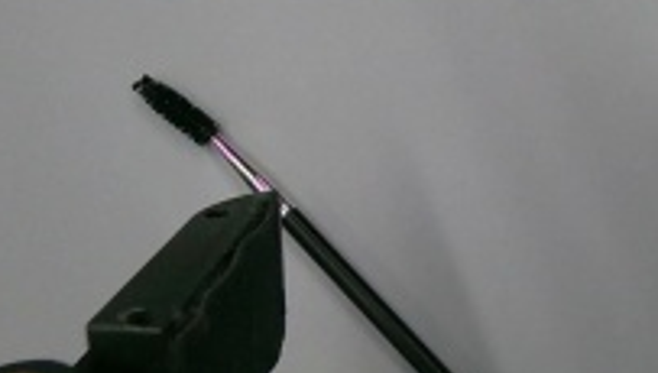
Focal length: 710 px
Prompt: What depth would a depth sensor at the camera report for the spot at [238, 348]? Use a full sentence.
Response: The distance from the camera to the spot at [238, 348] comes out to 84 mm.

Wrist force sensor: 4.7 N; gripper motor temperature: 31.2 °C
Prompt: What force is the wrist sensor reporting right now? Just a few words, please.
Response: 4.7 N

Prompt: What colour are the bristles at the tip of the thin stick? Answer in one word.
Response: Black

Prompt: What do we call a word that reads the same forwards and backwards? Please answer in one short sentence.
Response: It is called a palindrome.

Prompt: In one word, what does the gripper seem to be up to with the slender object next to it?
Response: Grasping

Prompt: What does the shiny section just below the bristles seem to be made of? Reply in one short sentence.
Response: It seems to be made of metal.

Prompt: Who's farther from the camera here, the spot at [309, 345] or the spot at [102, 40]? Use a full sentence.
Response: Comparing the spot at [309, 345] with the spot at [102, 40], the object at greater depth is the spot at [102, 40].

